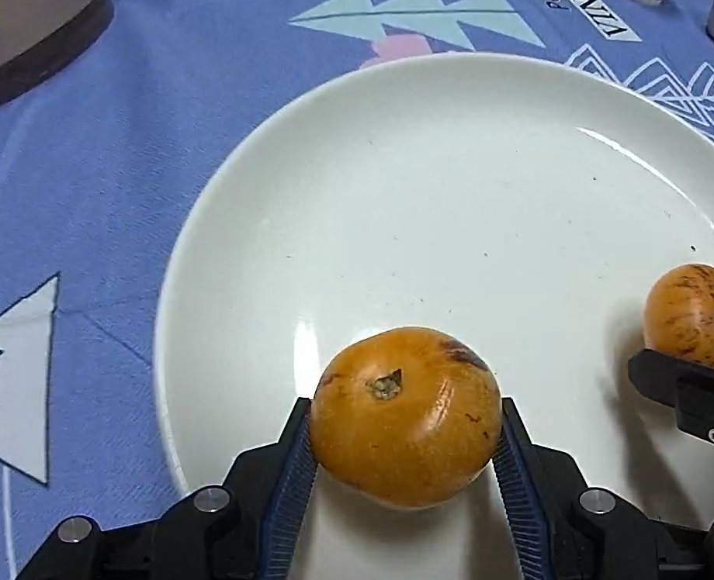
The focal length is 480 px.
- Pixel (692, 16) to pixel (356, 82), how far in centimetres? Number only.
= 39.0
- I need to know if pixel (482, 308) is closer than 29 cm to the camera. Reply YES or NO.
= YES.
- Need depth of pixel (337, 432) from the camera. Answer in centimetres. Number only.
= 10.0
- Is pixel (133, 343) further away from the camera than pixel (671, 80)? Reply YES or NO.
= NO.
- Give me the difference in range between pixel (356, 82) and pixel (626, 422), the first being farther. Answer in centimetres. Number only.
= 4.1
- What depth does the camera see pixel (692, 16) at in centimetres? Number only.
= 31.9
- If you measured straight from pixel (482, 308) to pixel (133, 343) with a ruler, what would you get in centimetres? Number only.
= 13.0
